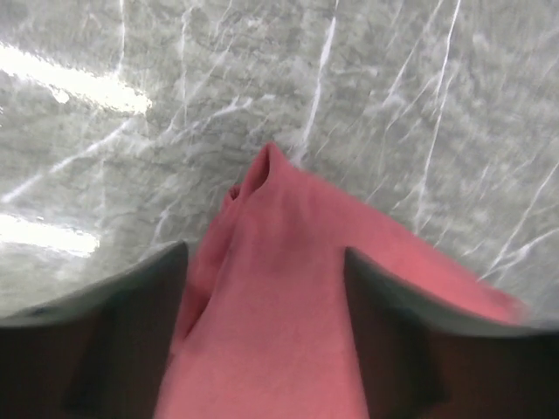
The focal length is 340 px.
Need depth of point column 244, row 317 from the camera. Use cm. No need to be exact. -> 24 cm.
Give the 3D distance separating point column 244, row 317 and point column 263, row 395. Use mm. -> 70 mm.
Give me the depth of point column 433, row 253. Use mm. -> 297 mm.
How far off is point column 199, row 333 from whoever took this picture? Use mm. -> 228 mm.
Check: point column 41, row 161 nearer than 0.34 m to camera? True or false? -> True.
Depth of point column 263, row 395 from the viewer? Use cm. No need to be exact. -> 26 cm.
